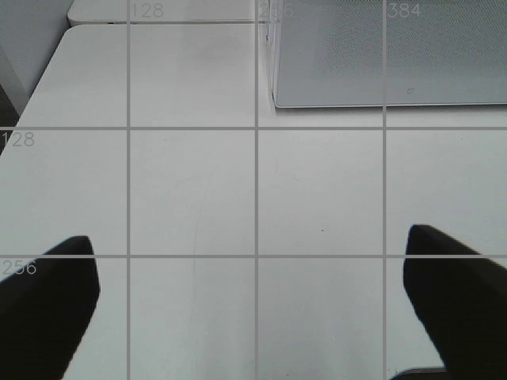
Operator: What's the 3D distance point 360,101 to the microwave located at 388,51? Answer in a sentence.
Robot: The distance from point 360,101 to the microwave located at 388,51 is 7.6 cm.
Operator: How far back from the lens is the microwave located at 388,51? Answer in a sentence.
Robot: Seen from the camera, the microwave located at 388,51 lies at a depth of 46.5 cm.
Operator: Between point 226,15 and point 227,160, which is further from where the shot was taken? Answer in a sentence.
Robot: When point 227,160 and point 226,15 are compared by camera distance, the farther is point 226,15.
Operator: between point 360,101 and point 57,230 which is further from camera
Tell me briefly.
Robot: For point 360,101 versus point 57,230, the deeper object is point 360,101.
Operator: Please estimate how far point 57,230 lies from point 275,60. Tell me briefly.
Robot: The distance separating point 57,230 and point 275,60 is roughly 31.5 cm.
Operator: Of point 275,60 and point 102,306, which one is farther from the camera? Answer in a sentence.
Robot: In terms of distance to the camera, between point 102,306 and point 275,60 the larger belongs to point 275,60.
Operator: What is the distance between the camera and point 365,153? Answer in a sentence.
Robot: In this image, the depth of point 365,153 is roughly 49.1 cm.
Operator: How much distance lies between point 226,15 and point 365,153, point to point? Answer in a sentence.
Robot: Point 365,153 lies at a distance from point 226,15 of about 38.0 cm.
